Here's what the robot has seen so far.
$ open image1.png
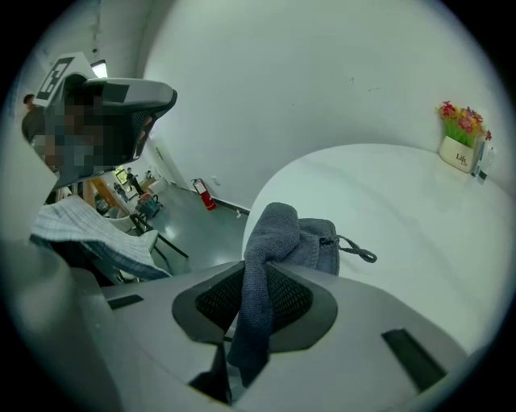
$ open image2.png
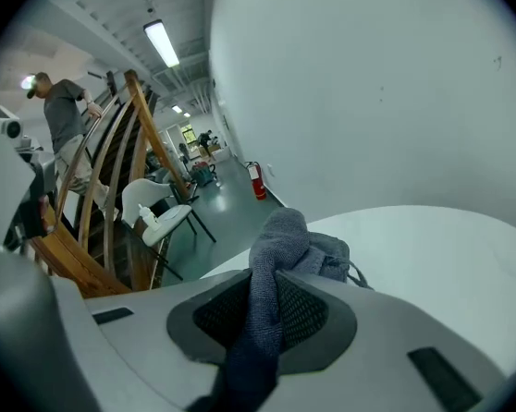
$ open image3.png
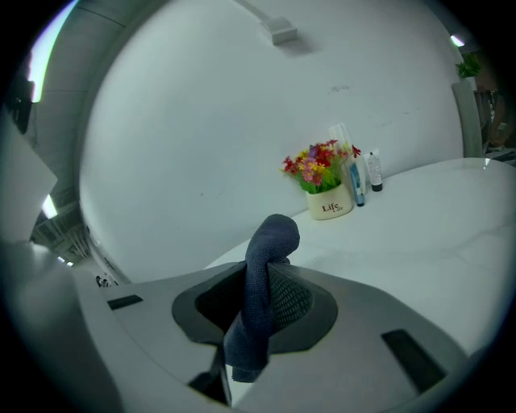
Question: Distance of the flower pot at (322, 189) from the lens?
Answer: 28.7cm

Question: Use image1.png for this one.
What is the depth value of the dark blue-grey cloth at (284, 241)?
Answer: 11.5cm

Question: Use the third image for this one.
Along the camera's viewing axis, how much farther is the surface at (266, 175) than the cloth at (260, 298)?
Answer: 28.1cm

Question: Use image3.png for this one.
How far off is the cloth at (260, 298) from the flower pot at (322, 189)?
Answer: 28.2cm

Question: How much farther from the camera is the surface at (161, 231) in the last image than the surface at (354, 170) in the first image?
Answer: 37.0cm

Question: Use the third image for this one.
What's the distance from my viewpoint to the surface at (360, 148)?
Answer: 28.7cm

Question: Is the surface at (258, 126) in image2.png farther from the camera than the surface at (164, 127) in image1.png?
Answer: no

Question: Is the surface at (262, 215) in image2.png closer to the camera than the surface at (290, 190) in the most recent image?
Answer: no

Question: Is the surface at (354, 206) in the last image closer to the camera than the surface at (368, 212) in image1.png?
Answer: no

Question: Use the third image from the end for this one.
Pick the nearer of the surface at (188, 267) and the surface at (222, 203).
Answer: the surface at (188, 267)

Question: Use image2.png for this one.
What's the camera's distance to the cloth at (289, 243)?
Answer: 12.0cm

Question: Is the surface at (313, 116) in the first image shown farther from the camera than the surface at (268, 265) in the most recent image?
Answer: yes

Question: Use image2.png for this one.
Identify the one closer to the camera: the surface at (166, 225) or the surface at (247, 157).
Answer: the surface at (166, 225)

